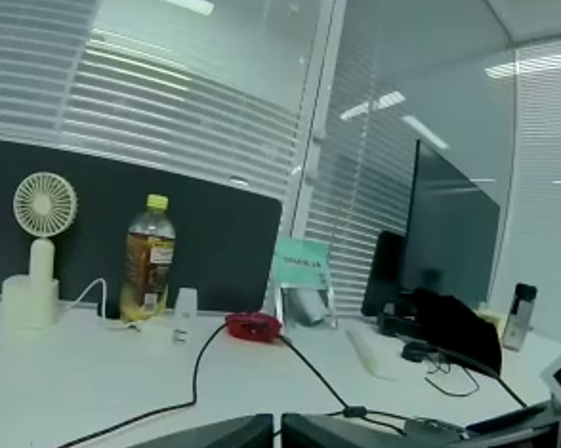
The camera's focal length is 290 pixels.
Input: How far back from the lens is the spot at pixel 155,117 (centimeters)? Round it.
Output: 52 centimeters
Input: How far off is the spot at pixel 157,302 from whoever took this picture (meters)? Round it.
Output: 0.40 meters
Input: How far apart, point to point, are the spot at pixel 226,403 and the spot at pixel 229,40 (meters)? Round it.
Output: 0.68 meters
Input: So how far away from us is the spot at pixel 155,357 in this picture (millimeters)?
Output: 317 millimeters
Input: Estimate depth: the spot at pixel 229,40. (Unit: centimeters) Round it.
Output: 59 centimeters
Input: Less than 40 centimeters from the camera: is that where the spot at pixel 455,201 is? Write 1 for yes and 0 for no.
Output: 0
